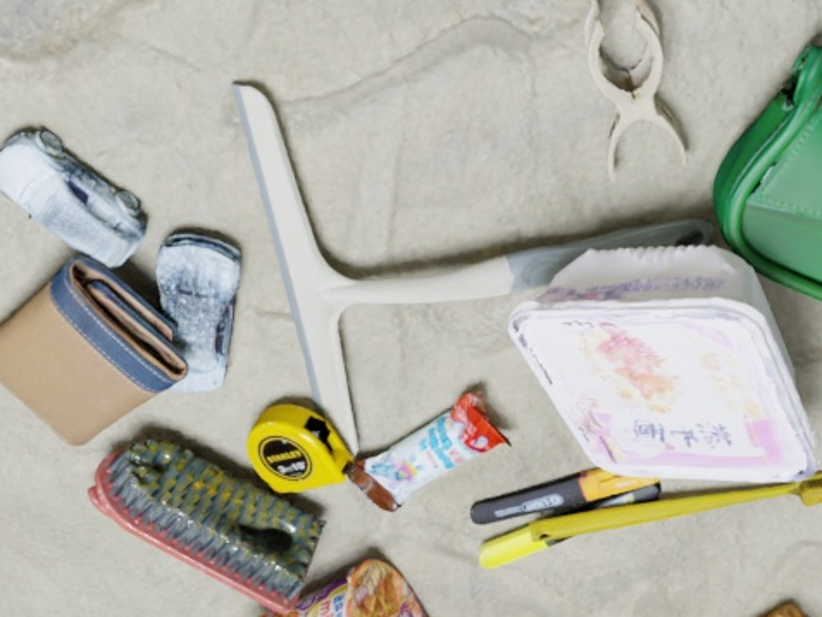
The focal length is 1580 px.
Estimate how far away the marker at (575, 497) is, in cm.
97.8
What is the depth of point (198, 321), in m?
0.89
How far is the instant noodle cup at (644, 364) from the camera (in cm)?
85.7
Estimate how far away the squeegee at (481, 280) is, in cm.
87.9
